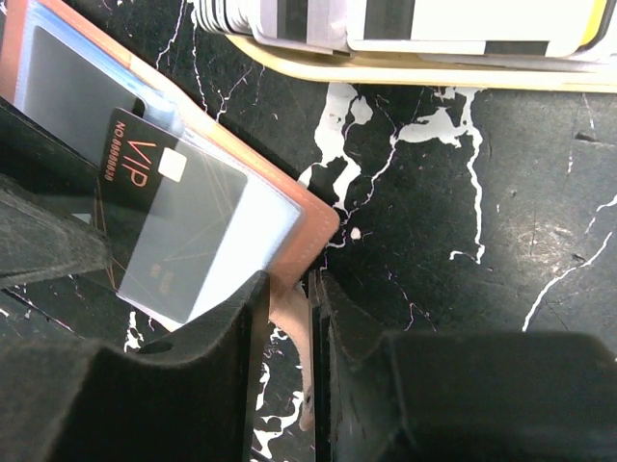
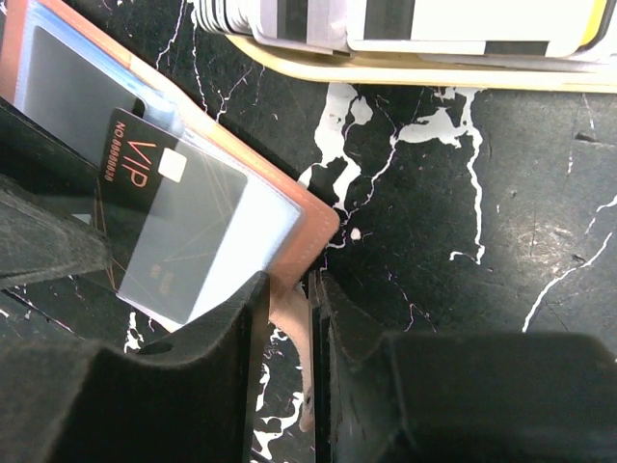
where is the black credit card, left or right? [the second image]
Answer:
left
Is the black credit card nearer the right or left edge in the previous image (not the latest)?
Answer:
left
